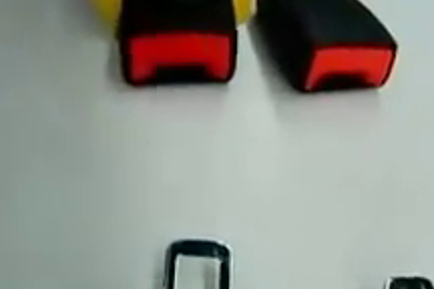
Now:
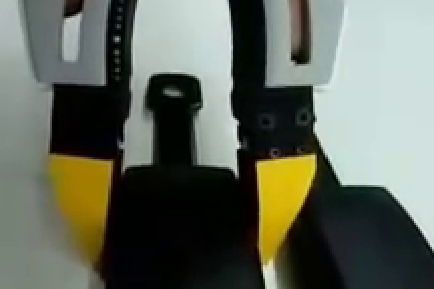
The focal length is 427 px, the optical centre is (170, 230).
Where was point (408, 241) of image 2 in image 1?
out of view
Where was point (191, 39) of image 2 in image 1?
out of view
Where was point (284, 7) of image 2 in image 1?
out of view
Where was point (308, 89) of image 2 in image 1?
out of view
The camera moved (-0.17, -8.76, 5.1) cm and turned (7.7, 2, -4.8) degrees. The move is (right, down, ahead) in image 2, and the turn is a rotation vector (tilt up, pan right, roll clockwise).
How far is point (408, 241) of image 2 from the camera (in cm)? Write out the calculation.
In image 1: out of view, so can't triangulate
Depth ≈ 14.3 cm
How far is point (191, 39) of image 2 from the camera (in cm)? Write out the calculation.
In image 1: out of view, so can't triangulate
Depth ≈ 26.0 cm
